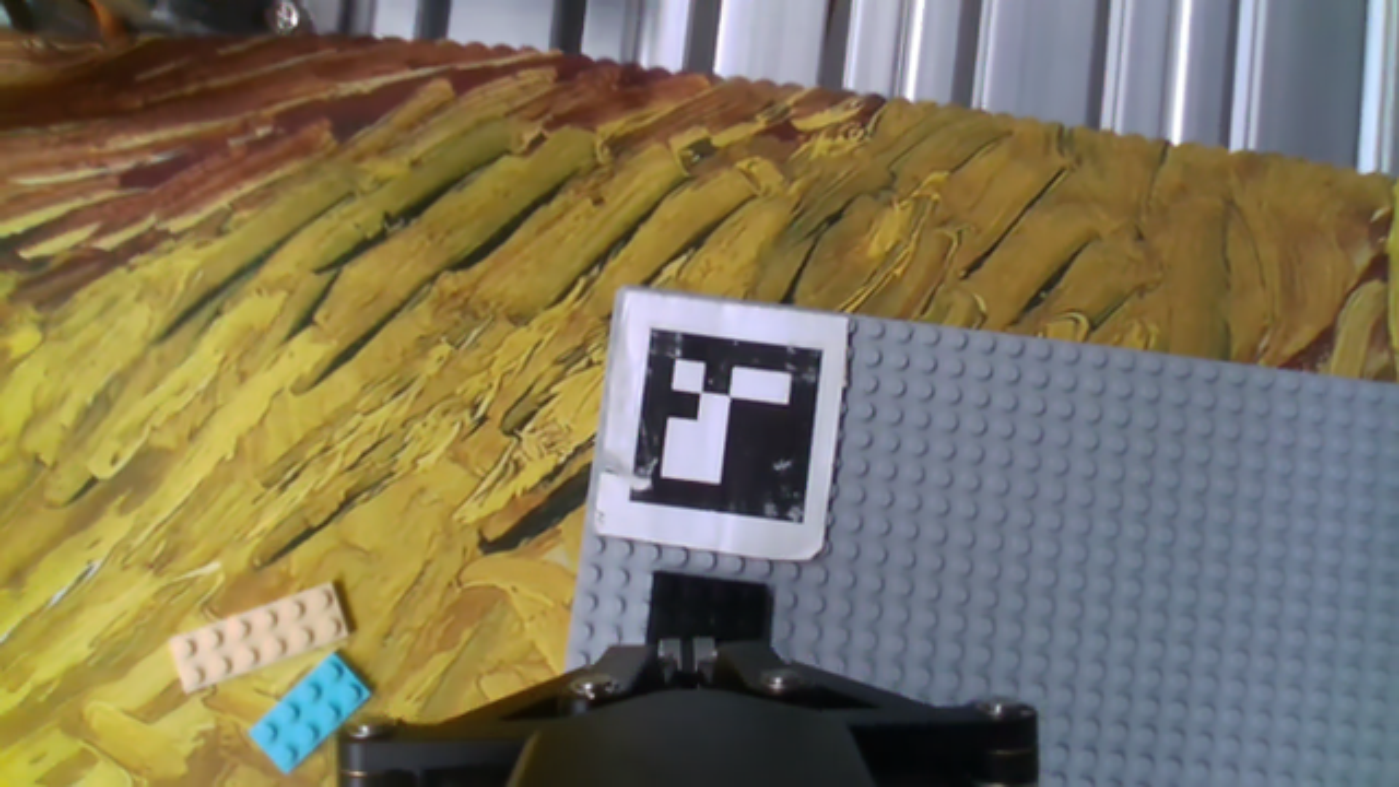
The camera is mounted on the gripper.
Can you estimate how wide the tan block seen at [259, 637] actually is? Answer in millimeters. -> roughly 16 millimetres
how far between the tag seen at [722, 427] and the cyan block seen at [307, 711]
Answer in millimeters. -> About 140 millimetres, straight-line.
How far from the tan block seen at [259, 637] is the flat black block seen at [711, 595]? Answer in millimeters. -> Best guess: 127 millimetres.
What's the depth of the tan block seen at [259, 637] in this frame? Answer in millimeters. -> The camera is 277 millimetres from the tan block seen at [259, 637].
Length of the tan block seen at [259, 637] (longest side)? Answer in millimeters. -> Estimated 47 millimetres.
